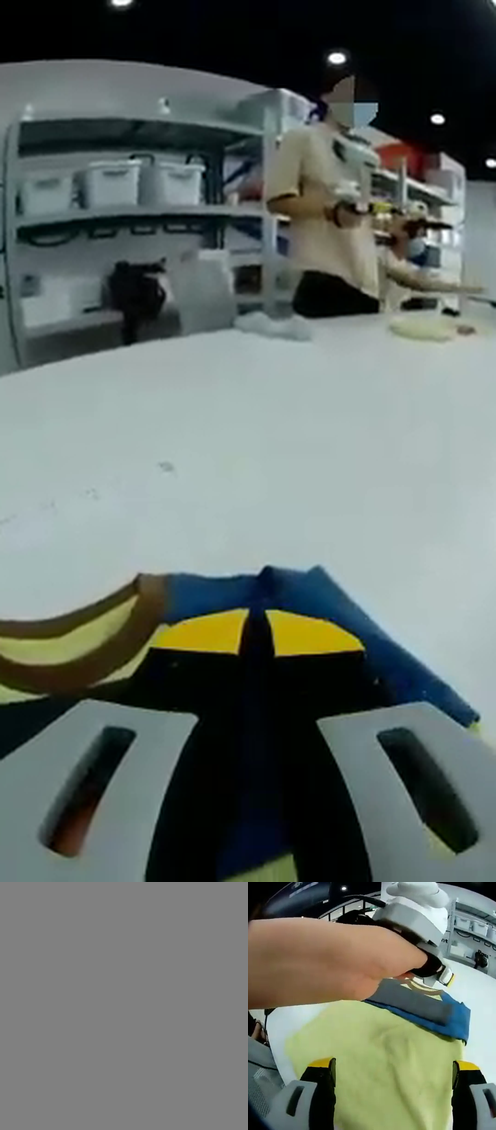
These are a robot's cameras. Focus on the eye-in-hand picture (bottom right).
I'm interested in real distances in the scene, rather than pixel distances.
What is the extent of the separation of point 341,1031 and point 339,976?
6.93 inches

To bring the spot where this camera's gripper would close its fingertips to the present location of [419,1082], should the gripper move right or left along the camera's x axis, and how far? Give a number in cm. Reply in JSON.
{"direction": "right", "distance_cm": 3.3}

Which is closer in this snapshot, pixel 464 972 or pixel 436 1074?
pixel 436 1074

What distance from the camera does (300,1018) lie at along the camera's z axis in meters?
0.273

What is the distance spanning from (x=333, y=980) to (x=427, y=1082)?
0.176 m

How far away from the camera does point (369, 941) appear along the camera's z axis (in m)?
0.060

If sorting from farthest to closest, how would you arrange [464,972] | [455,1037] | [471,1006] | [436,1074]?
[464,972]
[471,1006]
[455,1037]
[436,1074]

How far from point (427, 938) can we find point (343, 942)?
2.93 inches

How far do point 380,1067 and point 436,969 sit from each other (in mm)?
161

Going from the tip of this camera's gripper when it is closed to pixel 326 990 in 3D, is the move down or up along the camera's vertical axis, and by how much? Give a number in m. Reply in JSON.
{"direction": "up", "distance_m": 0.072}

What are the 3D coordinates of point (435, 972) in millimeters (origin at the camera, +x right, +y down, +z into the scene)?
(71, -40, 107)

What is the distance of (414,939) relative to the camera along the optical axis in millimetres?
85

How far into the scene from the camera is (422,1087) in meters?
0.114

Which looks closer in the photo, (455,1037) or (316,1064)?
(316,1064)

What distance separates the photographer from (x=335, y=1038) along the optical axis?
208mm

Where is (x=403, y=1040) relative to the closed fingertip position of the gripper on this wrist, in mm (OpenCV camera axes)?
(24, 3, 66)

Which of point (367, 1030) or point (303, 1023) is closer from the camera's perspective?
point (367, 1030)

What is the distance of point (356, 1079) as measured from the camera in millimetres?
142

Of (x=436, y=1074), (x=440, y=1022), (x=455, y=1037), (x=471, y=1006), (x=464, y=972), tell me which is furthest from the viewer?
(x=464, y=972)

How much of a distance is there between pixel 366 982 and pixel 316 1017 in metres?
0.238

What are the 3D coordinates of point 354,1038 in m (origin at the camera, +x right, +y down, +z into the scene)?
(-0.036, 0.062, 0.205)

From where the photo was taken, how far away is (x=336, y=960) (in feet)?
0.192

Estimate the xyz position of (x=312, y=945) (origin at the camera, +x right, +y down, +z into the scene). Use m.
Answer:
(-0.035, -0.034, 0.048)

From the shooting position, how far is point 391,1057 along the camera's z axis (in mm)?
164

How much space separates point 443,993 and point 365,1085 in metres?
0.325

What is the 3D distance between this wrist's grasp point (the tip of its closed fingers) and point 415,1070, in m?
0.054

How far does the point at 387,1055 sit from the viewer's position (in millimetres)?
168
